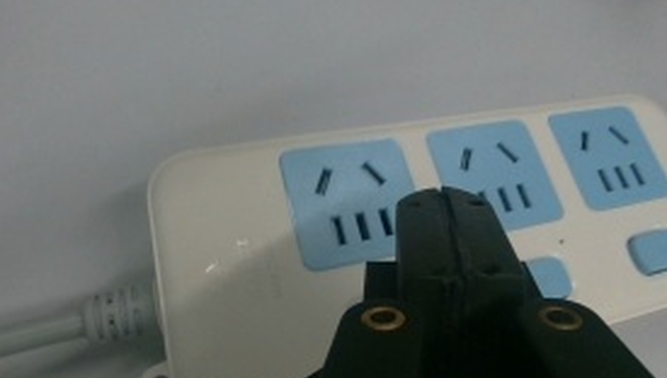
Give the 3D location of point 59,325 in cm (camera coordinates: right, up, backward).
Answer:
(-6.3, -3.2, -12.8)

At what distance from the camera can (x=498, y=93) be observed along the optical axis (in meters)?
0.201

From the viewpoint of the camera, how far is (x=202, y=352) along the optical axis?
4.66 inches

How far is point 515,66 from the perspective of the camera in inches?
8.20

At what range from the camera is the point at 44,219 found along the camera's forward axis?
0.159 meters

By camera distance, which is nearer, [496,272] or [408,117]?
[496,272]

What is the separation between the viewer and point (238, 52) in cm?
19.3

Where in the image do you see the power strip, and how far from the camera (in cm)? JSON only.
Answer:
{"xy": [415, 161], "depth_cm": 14.6}

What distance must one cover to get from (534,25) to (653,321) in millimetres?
129

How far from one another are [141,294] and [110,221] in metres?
0.038

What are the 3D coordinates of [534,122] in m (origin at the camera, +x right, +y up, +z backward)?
(0.062, 0.021, -0.157)

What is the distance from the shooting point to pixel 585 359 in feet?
0.198

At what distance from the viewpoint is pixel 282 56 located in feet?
0.638

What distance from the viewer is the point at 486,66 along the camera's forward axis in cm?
20.6

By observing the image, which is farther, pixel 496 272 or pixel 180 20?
pixel 180 20

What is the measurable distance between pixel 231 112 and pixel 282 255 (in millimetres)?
70

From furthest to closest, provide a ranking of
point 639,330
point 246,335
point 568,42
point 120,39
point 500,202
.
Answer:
point 568,42
point 120,39
point 639,330
point 500,202
point 246,335

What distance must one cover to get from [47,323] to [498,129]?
12.8cm
